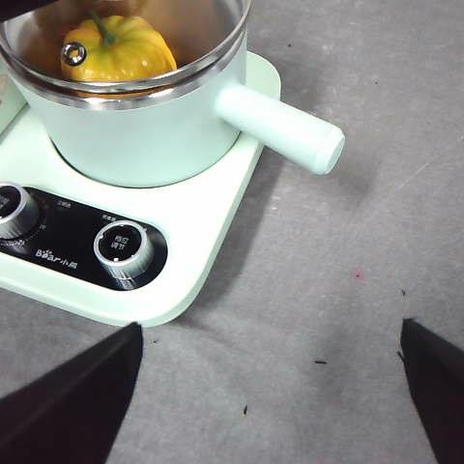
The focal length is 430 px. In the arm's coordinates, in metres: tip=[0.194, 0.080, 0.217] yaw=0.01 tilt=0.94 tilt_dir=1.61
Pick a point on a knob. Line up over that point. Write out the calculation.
Knob: at (6, 210)
Spot straight below the gripper: (279, 436)
Gap right in the image ≈ -0.175 m
Gap up in the image ≈ 0.120 m
Image right, in the arm's axes = (cos(yaw), sin(yaw)) = (cos(0.01), sin(0.01)) = (1.000, 0.010)
Image up, in the arm's axes = (-sin(yaw), cos(yaw)) = (-0.010, 1.000)
Move = gap right · image right + gap up · image up = -0.175 · (1.000, 0.010) + 0.120 · (-0.010, 1.000) = (-0.176, 0.118) m
Target = tip + move = (0.194, 0.080) + (-0.176, 0.118) = (0.018, 0.198) m
Length of the move = √((-0.176)² + 0.118²) = 0.212 m
Lined up already (within 0.02 m)? 0.212 ≥ 0.02, so no
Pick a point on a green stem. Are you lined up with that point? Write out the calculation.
Green stem: at (109, 38)
Spot straight below the gripper: (279, 436)
Gap right in the image ≈ -0.121 m
Gap up in the image ≈ 0.243 m
Image right, in the arm's axes = (cos(yaw), sin(yaw)) = (cos(0.01), sin(0.01)) = (1.000, 0.010)
Image up, in the arm's axes = (-sin(yaw), cos(yaw)) = (-0.010, 1.000)
Move = gap right · image right + gap up · image up = -0.121 · (1.000, 0.010) + 0.243 · (-0.010, 1.000) = (-0.123, 0.242) m
Target = tip + move = (0.194, 0.080) + (-0.123, 0.242) = (0.071, 0.322) m
Length of the move = √((-0.123)² + 0.242²) = 0.271 m
Lined up (within 0.02 m)? 0.271 ≥ 0.02, so no
